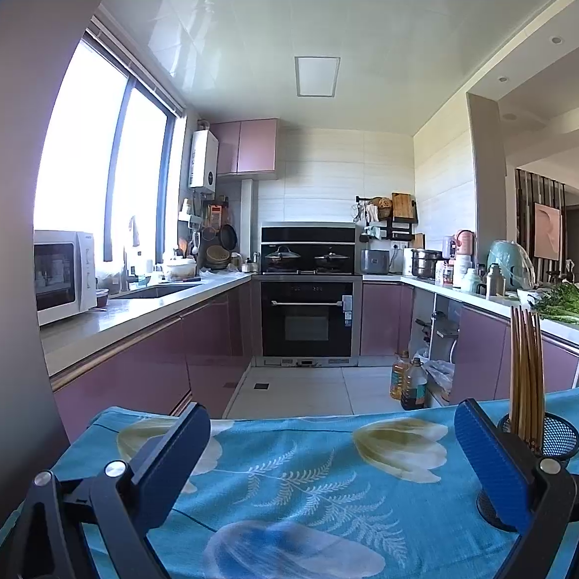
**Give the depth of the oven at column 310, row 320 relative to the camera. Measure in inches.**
I'd estimate 98 in.

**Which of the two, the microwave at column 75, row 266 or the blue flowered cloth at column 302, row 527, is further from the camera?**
The microwave, it's more distant.

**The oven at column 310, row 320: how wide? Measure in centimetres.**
Best guess: 83 cm.

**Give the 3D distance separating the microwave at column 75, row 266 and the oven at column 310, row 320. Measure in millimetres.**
About 1963 mm, straight-line.

